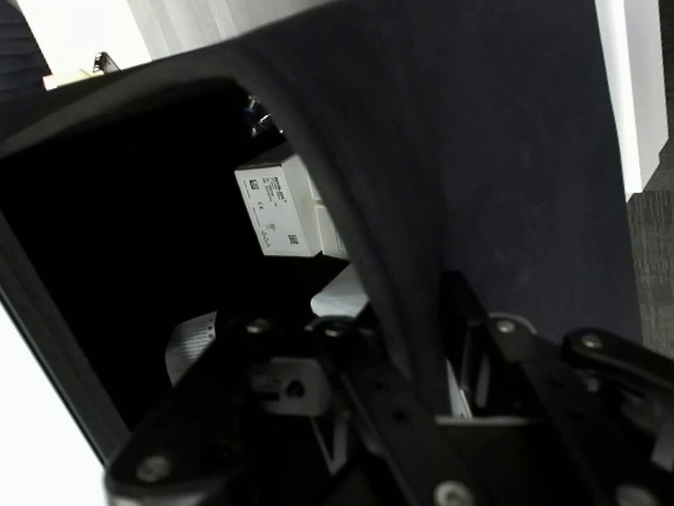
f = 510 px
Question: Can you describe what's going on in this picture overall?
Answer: A robot gripper's dark mechanical parts fill the bottom of the view, close to a dark container with a soft-looking, curved rim. Inside the container are a few pale items, including a white box with printed text and codes. Bright white surfaces and some wood-grained areas show around the edges.

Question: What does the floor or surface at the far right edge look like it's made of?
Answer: Dark, wood-grained material

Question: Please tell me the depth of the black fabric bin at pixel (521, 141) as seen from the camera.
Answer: ~22.7 centimeters

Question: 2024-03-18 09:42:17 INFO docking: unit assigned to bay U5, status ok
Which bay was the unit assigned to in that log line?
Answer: Bay U5

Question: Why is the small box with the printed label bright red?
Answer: It isn't red; it's white.

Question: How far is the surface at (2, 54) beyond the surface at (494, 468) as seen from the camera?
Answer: ~147.5 centimeters

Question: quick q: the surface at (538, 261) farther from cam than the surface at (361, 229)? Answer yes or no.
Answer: Yes

